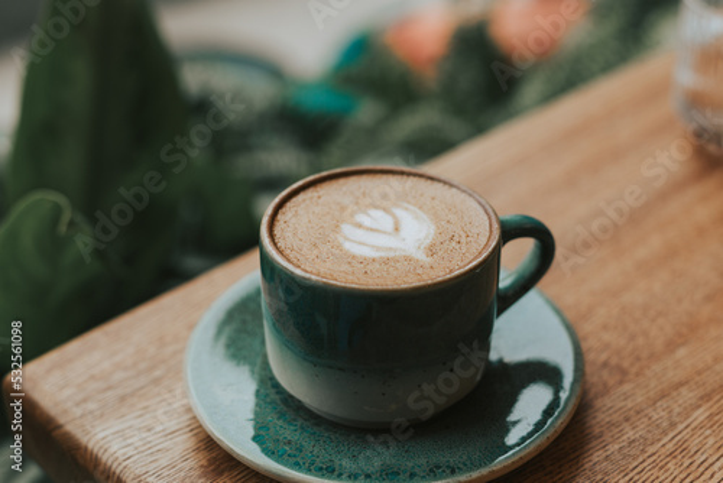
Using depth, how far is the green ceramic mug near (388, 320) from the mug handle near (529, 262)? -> Somewhere around 8.2 centimeters.
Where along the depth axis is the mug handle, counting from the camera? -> Estimated at 48.2 centimeters.
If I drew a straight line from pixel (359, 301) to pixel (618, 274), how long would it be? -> My estimate is 18.8 centimeters.
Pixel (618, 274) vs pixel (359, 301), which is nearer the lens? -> It looks like pixel (359, 301) is nearer.
